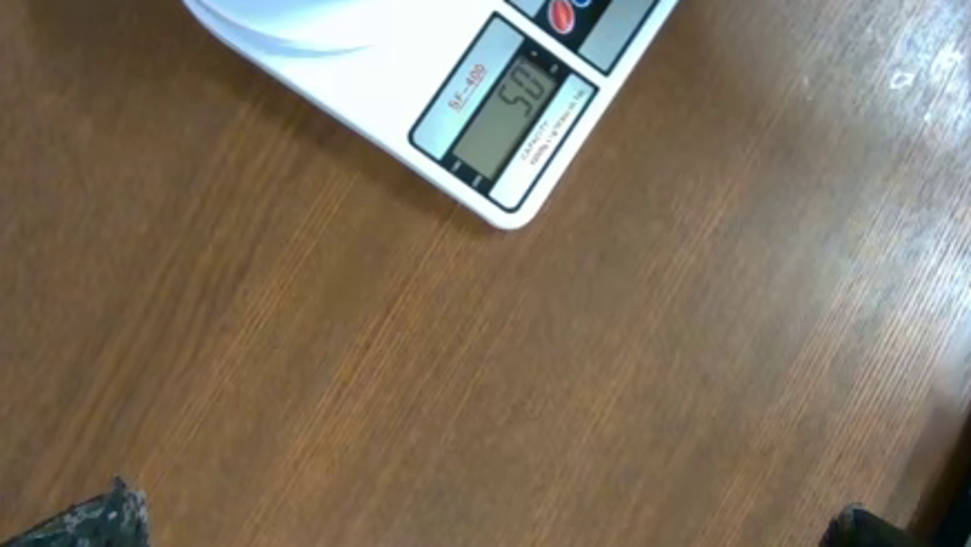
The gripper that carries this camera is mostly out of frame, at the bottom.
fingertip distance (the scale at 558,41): 10.1 in
